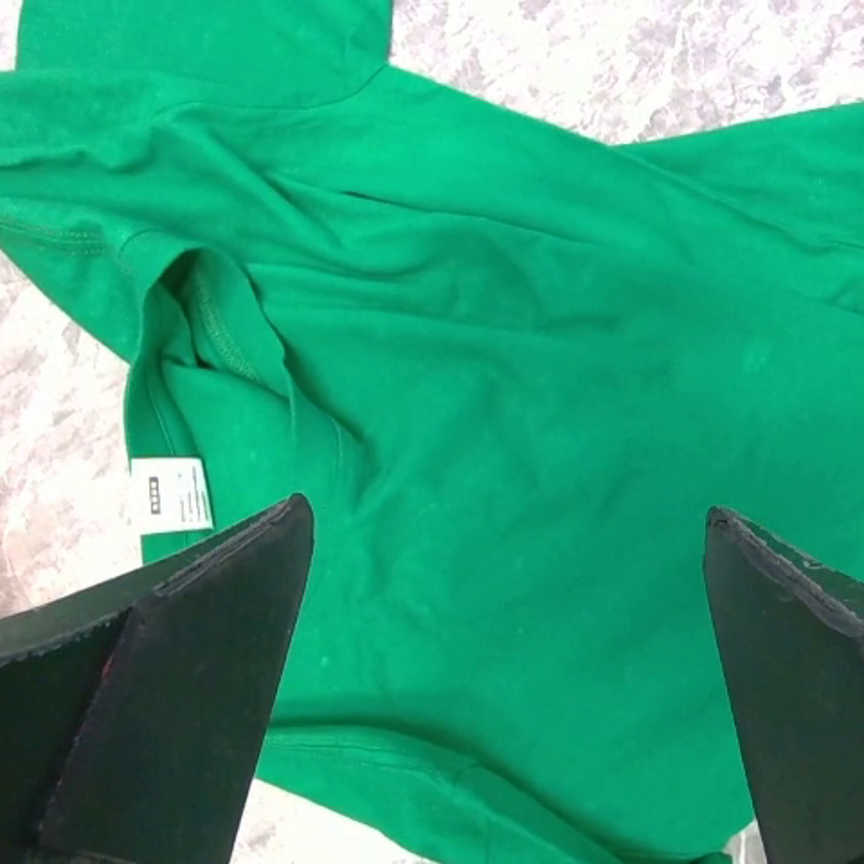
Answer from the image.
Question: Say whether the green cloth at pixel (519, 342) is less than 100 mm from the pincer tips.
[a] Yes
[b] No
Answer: b

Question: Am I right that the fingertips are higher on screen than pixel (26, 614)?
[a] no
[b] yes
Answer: b

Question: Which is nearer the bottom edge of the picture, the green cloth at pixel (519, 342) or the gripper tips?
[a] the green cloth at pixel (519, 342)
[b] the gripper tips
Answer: b

